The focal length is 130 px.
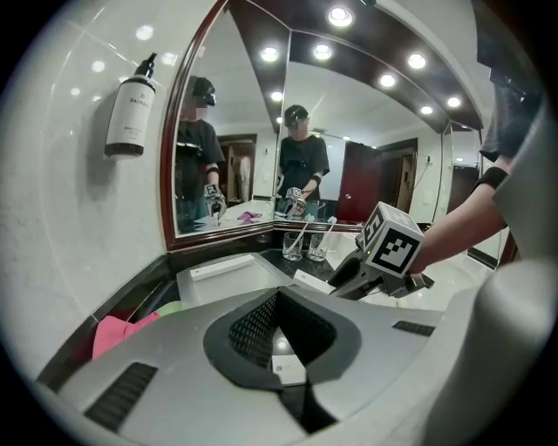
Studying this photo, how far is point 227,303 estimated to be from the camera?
0.073 meters

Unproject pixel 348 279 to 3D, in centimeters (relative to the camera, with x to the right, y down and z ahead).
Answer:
(15.6, 12.3, 24.6)

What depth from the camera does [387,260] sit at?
138 millimetres

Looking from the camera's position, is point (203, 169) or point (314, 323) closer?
point (314, 323)

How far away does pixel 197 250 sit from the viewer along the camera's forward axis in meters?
0.349

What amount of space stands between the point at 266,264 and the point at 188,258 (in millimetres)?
236

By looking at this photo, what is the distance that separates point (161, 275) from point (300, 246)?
0.476m

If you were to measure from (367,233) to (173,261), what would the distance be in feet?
1.479

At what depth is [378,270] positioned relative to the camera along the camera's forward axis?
15.4 centimetres

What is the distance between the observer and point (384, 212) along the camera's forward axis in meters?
0.147

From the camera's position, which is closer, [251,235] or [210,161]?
[210,161]

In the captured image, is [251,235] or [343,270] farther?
[251,235]

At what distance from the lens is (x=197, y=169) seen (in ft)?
0.995

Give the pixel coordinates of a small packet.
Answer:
(288,370)

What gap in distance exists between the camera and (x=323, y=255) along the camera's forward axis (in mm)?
519

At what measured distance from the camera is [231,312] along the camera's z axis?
0.205 feet

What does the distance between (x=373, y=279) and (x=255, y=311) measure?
6.97 inches

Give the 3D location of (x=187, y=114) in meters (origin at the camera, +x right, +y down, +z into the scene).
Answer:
(-0.221, -0.269, 0.235)
